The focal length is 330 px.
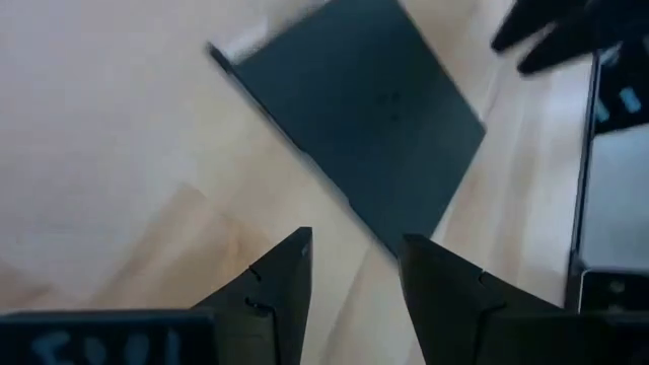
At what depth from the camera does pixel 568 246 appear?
29.2cm

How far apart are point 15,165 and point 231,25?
10.6cm

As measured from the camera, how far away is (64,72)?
11.9cm

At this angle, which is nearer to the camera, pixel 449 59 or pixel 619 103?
pixel 449 59

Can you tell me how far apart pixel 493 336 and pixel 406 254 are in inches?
1.65

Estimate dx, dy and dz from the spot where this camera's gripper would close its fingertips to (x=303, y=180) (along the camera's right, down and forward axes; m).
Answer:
(-0.022, -0.022, 0.056)

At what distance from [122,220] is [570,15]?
9.24 inches

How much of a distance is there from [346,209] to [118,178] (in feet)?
0.343

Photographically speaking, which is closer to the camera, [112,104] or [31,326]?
[31,326]

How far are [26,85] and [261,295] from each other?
11.8cm

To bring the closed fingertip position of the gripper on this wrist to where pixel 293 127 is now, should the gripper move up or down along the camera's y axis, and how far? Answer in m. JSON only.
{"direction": "up", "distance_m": 0.049}

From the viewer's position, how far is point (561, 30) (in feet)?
0.578

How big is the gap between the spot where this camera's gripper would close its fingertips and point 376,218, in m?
0.075

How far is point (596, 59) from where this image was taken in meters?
0.425

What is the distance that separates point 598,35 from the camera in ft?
0.564

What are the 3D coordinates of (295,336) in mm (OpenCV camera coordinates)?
(-8, 36, 78)

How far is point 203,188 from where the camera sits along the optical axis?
13.8 cm

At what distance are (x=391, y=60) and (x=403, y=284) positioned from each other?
163mm

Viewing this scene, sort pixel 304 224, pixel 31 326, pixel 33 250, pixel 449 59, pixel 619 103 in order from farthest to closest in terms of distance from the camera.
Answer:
1. pixel 619 103
2. pixel 449 59
3. pixel 304 224
4. pixel 33 250
5. pixel 31 326

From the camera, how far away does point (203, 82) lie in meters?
0.148

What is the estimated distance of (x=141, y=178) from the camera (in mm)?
126

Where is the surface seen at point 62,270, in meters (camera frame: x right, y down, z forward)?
(-0.088, 0.028, 0.108)

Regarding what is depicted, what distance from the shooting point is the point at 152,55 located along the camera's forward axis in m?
0.138

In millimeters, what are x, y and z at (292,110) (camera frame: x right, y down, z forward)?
(-18, -39, 169)

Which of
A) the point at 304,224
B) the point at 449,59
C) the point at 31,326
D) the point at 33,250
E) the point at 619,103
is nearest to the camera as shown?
the point at 31,326

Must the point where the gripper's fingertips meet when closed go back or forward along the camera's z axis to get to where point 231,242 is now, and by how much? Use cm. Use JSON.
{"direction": "forward", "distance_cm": 3.1}
